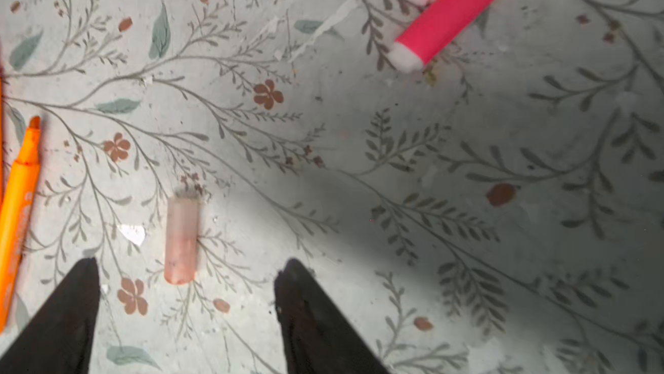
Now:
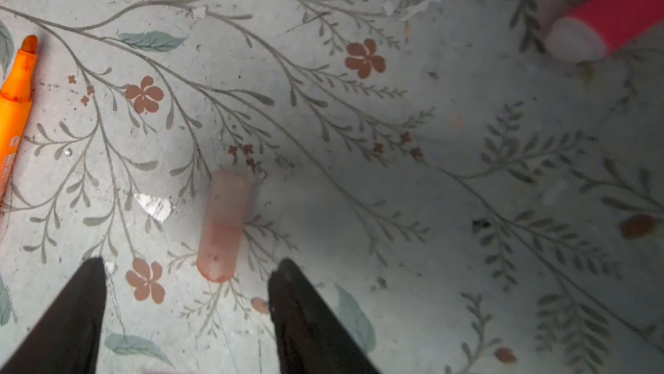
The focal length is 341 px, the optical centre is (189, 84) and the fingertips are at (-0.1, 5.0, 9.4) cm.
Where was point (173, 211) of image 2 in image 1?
[146, 235]
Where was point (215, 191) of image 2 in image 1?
[171, 211]
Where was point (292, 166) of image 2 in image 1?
[228, 185]
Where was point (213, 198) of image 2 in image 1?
[170, 217]
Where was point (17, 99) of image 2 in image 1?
[28, 163]
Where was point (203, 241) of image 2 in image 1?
[166, 253]
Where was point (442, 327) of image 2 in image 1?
[366, 304]
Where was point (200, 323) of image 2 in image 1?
[176, 327]
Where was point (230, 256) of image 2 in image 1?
[187, 262]
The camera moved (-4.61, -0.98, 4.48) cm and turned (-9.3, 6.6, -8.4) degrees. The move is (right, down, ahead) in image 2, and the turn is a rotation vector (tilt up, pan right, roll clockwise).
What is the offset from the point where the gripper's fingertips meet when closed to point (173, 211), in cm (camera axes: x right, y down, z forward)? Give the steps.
Same point in image 1: (146, 235)
Lens distortion: small
Without the rotation = (146, 235) rotated by (9.3, -6.6, 8.4) degrees = (92, 165)
Shift in x = 92 − 173 = -81 px
Pixels from centre = 92 − 189 = -97 px
Depth = (focal length × move right − pixels from centre × move ahead) / shift = (341 × (-4.61) − (-97) × 4.48) / (-81) = (-1572.01 − (-434.56)) / (-81) = -1137.45 / (-81) = 14.0 cm
Right of the camera ≈ -0.7 cm
Down from the camera ≈ 4.9 cm
From the fingertips = (right, down, depth) − fingertips = (-0.7, 4.9, 14.0) − (-0.1, 5.0, 9.4) = (-0.6, -0.1, 4.6) cm
Between the fingers? no
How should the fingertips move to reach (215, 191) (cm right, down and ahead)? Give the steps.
Same point in image 1: (171, 211)
Lens distortion: small
Without the rotation = (171, 211) rotated by (9.3, -6.6, 8.4) degrees = (119, 146)
Shift in x = 119 − 215 = -96 px
Pixels from centre = 119 − 189 = -70 px
Depth = (focal length × move right − pixels from centre × move ahead) / shift = (341 × (-4.61) − (-70) × 4.48) / (-96) = (-1572.01 − (-313.6)) / (-96) = -1258.41 / (-96) = 13.1 cm
Right of the camera ≈ 1.0 cm
Down from the camera ≈ 3.8 cm
From the fingertips = (right, down, depth) − fingertips = (1.0, 3.8, 13.1) − (-0.1, 5.0, 9.4) = (1.1, -1.2, 3.7) cm
Between the fingers? no
